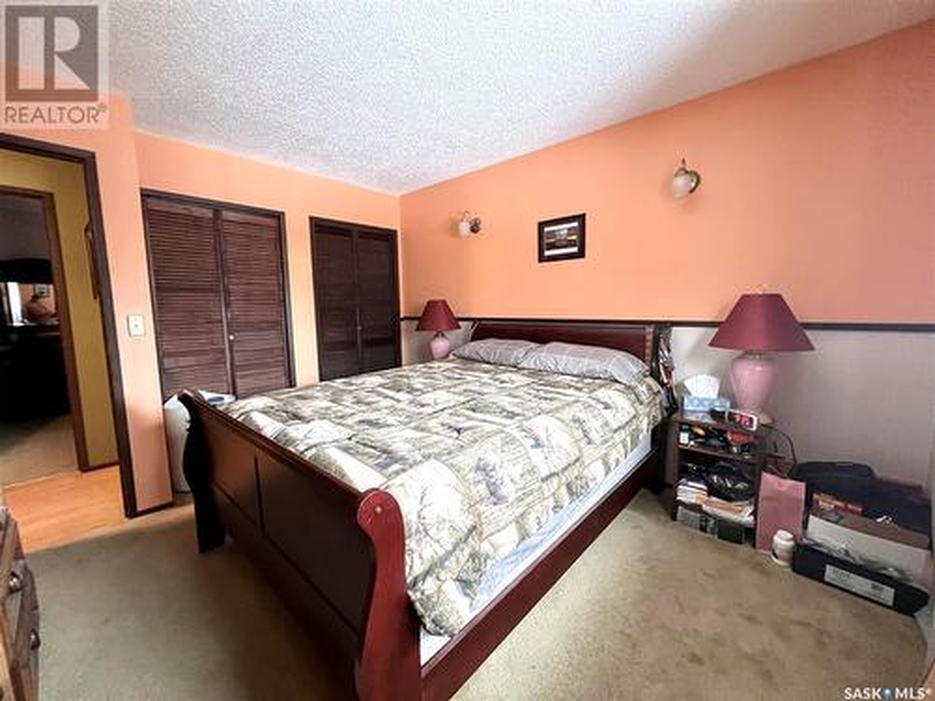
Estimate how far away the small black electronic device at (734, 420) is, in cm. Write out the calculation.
Opposite edges: (708, 413), (759, 423)
Actual size ≈ 27.2 cm
Size in pixels = sqrt((759 - 708)^2 + (423 - 413)^2) = 52 px
Focal length ≈ 390 px
Depth = focal length * actual size / size in pixels = 390 * 27.2 / 52 = 204.0 cm
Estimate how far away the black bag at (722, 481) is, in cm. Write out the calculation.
Opposite edges: (680, 468), (755, 490)
Actual size ≈ 42.2 cm
Size in pixels = sqrt((755 - 680)^2 + (490 - 468)^2) = 78 px
Depth = focal length * actual size / size in pixels = 390 * 42.2 / 78 = 211.0 cm
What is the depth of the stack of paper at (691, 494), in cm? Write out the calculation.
Opposite edges: (676, 492), (707, 492)
Actual size ≈ 17.6 cm
Size in pixels = 707 - 676 = 31 px
Depth = focal length * actual size / size in pixels = 390 * 17.6 / 31 = 221.4 cm
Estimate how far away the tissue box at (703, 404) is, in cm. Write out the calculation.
Opposite edges: (682, 403), (730, 404)
Actual size ≈ 27.5 cm
Size in pixels = sqrt((730 - 682)^2 + (404 - 403)^2) = 48 px
Depth = focal length * actual size / size in pixels = 390 * 27.5 / 48 = 223.4 cm
